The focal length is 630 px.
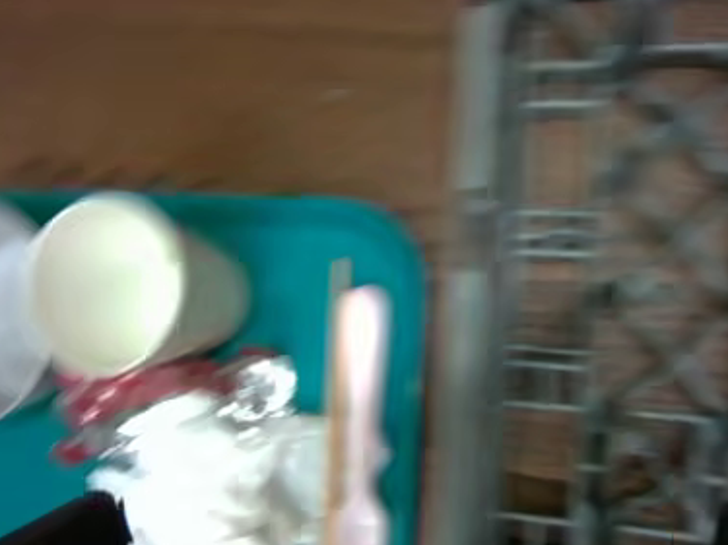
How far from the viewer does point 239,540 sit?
0.985ft

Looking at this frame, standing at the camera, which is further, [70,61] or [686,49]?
[70,61]

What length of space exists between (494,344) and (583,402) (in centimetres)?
6.2

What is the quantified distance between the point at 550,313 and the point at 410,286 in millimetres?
69

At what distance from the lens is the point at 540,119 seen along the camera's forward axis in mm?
302

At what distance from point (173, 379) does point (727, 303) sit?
25.7cm

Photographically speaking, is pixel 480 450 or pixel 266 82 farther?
pixel 266 82

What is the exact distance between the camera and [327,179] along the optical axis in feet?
1.126

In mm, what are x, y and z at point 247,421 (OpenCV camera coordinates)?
(-57, 75, 319)

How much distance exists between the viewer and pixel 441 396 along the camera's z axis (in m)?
0.314

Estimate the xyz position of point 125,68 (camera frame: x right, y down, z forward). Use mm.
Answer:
(-139, -120, 389)

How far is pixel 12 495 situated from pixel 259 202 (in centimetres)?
23.0

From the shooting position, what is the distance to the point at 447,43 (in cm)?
33.0

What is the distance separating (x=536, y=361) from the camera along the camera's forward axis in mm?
294

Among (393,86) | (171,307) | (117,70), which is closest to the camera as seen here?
(171,307)

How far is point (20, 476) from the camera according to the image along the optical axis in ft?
1.250

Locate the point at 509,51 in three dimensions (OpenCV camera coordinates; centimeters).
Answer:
(5.4, -8.1, 22.9)

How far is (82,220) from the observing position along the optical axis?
0.280 meters

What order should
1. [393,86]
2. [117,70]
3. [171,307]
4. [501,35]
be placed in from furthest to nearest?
[117,70] > [393,86] > [171,307] > [501,35]

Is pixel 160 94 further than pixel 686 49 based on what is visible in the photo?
Yes

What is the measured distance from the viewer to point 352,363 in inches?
12.59

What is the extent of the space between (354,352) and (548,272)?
4.10 inches
